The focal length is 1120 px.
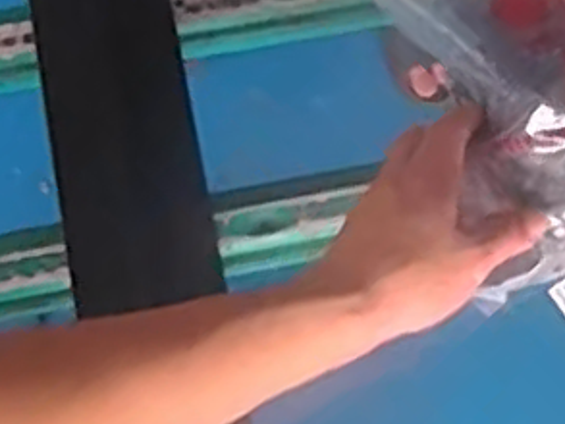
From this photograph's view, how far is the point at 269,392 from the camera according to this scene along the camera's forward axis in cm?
53.4

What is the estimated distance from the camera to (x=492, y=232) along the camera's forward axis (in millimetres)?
570

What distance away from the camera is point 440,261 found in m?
0.548

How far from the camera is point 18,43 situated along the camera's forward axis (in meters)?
0.719

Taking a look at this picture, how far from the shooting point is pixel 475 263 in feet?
1.836

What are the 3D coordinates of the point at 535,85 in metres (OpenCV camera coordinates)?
(0.139, -0.070, 0.611)

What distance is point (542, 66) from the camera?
60.9 centimetres

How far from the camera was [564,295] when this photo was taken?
2.180 ft

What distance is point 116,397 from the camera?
475 millimetres

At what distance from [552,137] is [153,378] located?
0.831ft

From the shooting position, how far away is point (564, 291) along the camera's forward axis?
26.05 inches

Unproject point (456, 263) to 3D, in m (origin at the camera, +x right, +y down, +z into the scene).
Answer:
(0.085, 0.025, 0.553)

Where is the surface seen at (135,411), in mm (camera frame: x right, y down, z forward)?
(-62, 84, 485)
